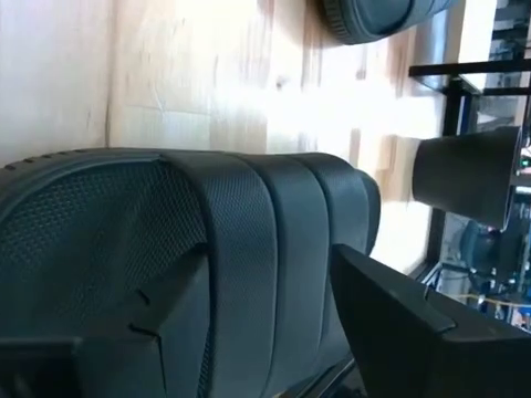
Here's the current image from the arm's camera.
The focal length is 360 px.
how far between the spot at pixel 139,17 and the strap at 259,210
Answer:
8.4cm
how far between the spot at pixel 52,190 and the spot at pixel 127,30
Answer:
6.7cm
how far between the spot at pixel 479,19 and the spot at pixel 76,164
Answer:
48.6cm
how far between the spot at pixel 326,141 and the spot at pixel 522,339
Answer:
22.5cm
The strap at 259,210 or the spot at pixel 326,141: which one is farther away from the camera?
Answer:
The spot at pixel 326,141
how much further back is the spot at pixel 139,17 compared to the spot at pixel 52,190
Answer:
3.4cm
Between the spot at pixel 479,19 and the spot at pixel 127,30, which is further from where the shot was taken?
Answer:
The spot at pixel 479,19
